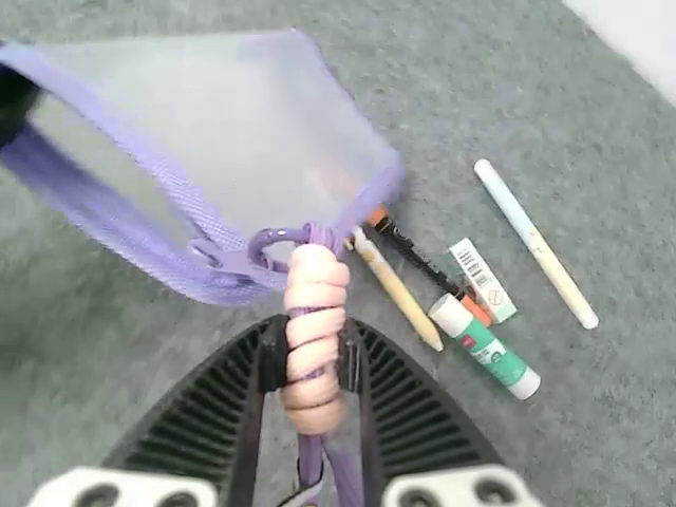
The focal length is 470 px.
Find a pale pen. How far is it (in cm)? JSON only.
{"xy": [533, 246], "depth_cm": 33.8}
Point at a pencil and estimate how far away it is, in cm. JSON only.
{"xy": [397, 288], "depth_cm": 30.6}
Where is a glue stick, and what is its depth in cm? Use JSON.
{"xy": [487, 351], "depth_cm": 30.0}
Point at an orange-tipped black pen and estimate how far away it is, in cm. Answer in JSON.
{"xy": [417, 258], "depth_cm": 31.8}
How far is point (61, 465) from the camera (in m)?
0.247
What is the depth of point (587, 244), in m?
0.360
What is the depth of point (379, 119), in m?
0.346
